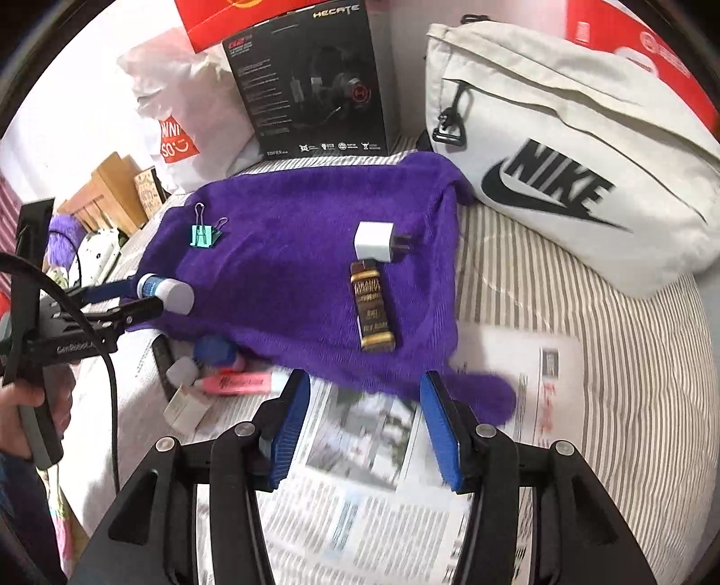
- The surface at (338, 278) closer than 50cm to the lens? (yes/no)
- Yes.
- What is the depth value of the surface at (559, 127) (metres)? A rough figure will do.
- 0.15m.
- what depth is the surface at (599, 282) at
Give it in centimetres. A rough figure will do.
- 19cm.
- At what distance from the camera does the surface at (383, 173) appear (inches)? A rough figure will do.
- 10in.
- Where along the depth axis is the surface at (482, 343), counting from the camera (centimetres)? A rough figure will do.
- 18cm.
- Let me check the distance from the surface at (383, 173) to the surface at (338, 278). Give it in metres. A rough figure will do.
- 0.13m.
